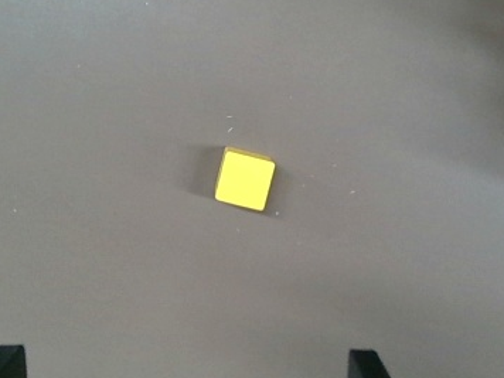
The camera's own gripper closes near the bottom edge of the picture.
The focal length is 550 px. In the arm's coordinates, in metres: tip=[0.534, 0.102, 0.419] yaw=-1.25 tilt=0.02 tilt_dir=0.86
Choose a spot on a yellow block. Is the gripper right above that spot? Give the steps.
Yellow block: at (245, 172)
Where the gripper would land: (218, 187)
Offset right in the image ≈ 0.026 m
Offset up in the image ≈ 0.016 m
Image right, in the arm's axes = (cos(yaw), sin(yaw)) = (cos(-1.25), sin(-1.25)) = (0.315, -0.949)
Image up, in the arm's axes = (-sin(yaw), cos(yaw)) = (0.949, 0.315)
Move = offset right × image right + offset up × image up = 0.026 × (0.315, -0.949) + 0.016 × (0.949, 0.315) = (0.023, -0.020) m
New position = tip + move = (0.534, 0.102) + (0.023, -0.020) = (0.557, 0.082) m
Distance to move = √(0.023² + (-0.020)²) = 0.030 m
Lined up (within 0.02 m)? 0.030 ≥ 0.02, so no
